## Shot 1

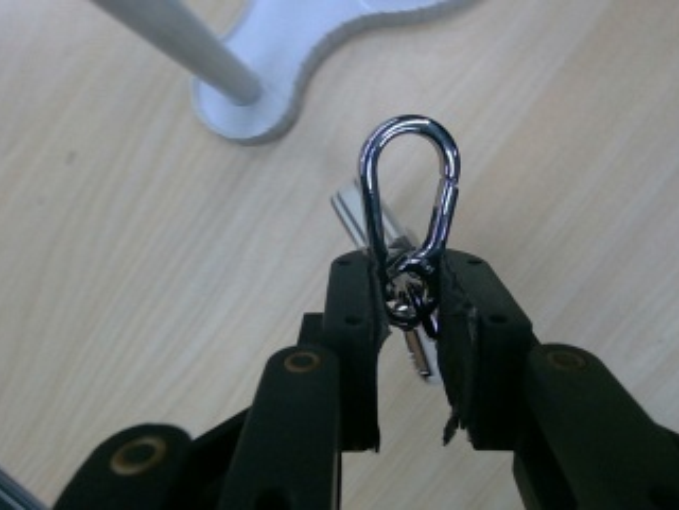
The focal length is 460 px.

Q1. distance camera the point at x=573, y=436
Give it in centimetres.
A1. 5 cm

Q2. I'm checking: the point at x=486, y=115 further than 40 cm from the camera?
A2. no

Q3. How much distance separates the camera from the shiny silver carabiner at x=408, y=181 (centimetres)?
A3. 26 cm

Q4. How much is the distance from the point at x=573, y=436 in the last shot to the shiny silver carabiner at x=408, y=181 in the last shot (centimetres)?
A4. 22 cm

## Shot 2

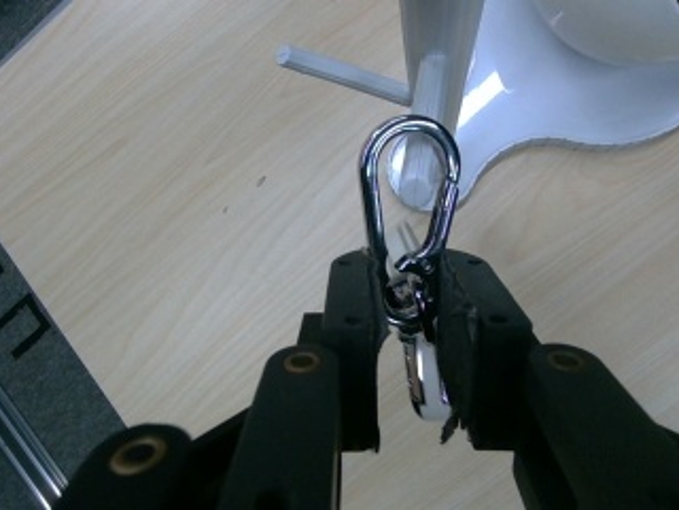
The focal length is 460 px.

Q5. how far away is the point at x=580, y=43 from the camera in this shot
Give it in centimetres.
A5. 24 cm

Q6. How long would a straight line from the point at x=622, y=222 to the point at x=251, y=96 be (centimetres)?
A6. 27 cm

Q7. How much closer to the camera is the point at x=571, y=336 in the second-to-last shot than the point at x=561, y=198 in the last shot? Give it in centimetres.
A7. 5 cm

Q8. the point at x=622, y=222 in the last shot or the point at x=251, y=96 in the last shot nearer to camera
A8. the point at x=622, y=222 in the last shot

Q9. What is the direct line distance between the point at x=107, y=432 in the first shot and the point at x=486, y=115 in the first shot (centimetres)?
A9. 30 cm

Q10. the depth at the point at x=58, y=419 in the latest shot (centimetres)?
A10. 131 cm

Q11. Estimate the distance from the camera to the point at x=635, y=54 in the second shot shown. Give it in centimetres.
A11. 23 cm

